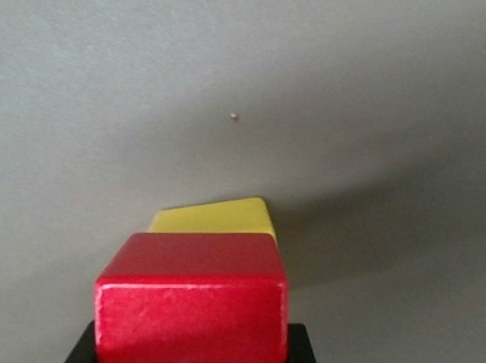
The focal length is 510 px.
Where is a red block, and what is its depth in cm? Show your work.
Location: (190, 305)
Endpoints: (96, 343), (286, 343)
Span in pixels = 286 - 96 = 190 px
True span: about 5.0 cm
Depth = focal length * true span / span in pixels = 510 * 5.0 / 190 = 13.4 cm
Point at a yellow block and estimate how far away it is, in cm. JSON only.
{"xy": [233, 216], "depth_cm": 21.7}
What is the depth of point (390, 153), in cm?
23.7
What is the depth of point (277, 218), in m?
0.241
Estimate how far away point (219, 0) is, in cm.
22.5
